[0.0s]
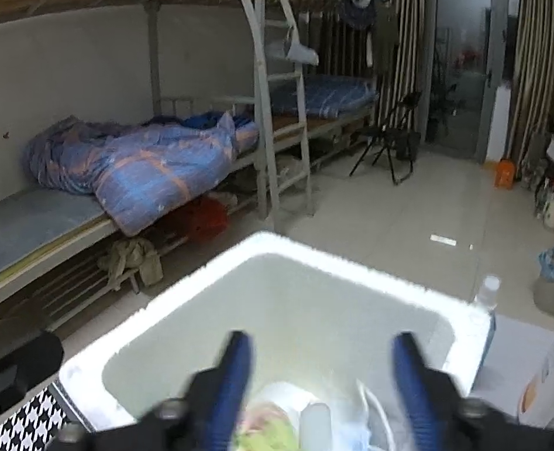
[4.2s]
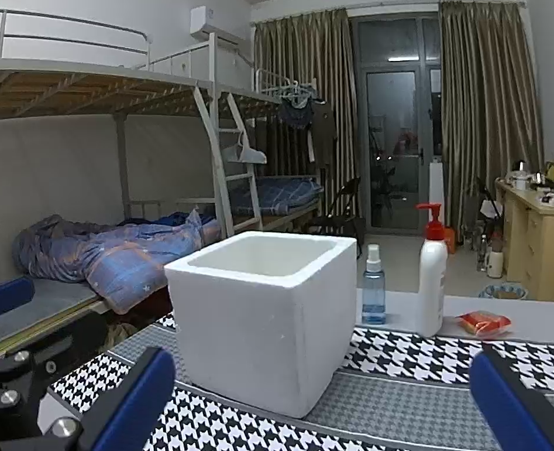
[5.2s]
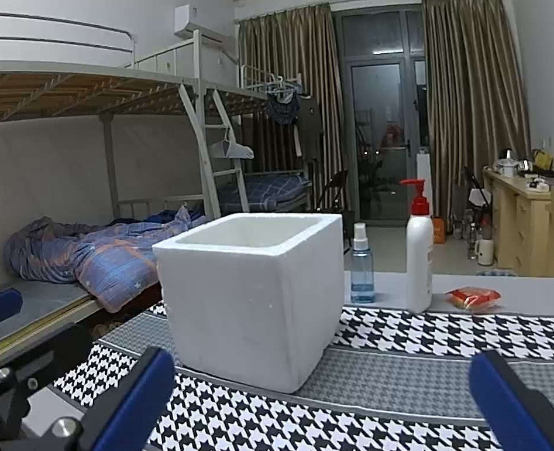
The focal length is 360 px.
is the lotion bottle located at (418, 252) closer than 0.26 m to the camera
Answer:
Nope
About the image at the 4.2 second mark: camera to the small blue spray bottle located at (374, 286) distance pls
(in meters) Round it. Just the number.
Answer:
0.5
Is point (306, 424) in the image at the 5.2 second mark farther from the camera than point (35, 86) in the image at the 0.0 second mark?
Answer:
Nope
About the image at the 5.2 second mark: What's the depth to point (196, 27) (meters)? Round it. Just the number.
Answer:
3.3
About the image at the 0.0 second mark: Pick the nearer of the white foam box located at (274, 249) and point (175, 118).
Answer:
white foam box located at (274, 249)
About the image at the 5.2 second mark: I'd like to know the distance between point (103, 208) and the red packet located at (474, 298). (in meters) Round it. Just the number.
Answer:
2.7
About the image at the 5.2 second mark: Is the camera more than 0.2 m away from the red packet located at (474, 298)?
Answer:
Yep
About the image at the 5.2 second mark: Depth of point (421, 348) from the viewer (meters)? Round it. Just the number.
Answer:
0.4
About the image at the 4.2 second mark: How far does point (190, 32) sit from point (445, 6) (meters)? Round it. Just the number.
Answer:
2.8
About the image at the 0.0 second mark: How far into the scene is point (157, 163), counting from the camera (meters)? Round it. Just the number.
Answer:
1.4
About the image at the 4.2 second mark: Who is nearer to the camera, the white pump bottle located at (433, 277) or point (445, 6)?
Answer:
white pump bottle located at (433, 277)
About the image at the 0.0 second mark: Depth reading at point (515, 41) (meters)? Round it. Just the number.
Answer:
2.6
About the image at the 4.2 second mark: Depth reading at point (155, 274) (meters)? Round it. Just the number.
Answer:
1.6
